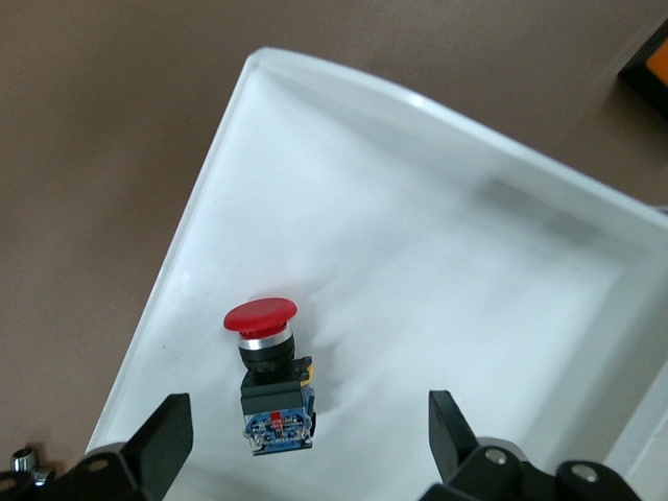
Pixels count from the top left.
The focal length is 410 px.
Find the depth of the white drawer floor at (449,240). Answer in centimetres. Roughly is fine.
23 centimetres
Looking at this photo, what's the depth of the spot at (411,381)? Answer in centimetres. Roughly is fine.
24 centimetres
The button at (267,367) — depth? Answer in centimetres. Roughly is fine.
21 centimetres
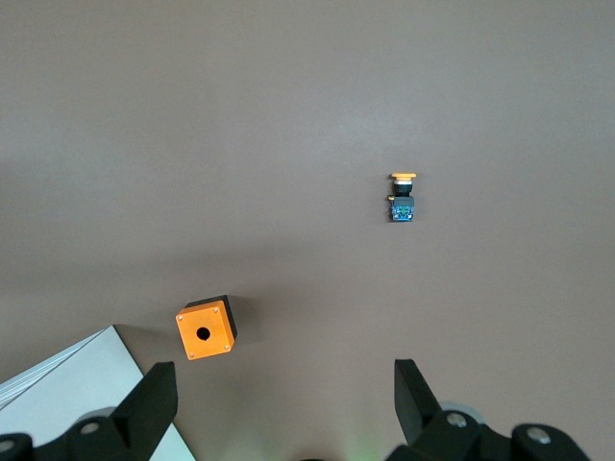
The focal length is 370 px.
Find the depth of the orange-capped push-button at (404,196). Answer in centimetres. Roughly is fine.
60 centimetres
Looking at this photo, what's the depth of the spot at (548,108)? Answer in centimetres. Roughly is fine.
60 centimetres
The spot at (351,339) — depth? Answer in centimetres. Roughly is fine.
66 centimetres
